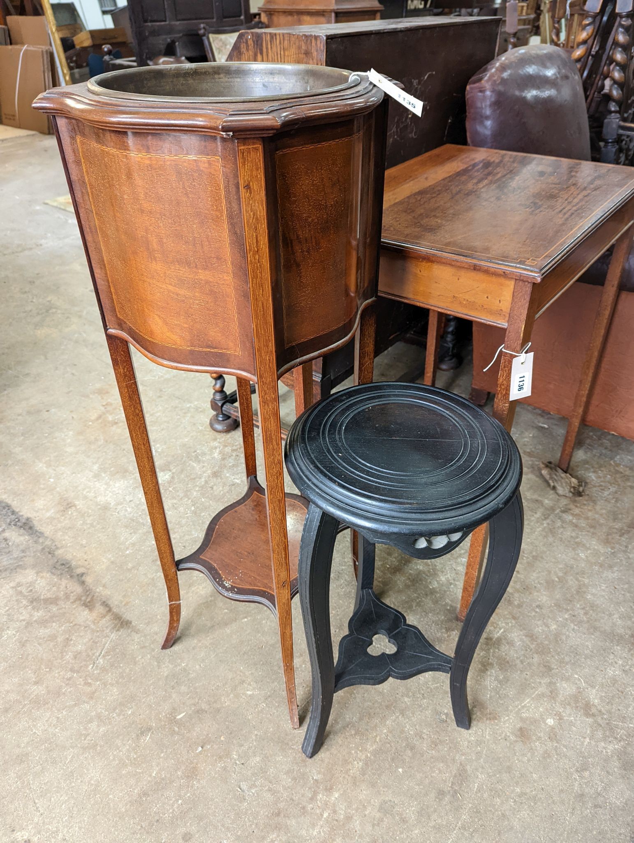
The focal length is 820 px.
What is the distance between the camera and the mahogany jardiniere stand located at 232,265?
[A] 64 inches
[B] 35 inches
[C] 116 inches
[D] 19 inches
Answer: B
What is the distance between the camera and the white paper tag located at 396,93?
[A] 70 inches
[B] 40 inches
Answer: B
What is the distance between the camera and pixel 204,139?
[A] 7 inches
[B] 12 inches
[C] 33 inches
[D] 20 inches
Answer: C
What is the distance between the camera and pixel 411,690?
[A] 53 inches
[B] 34 inches
Answer: A
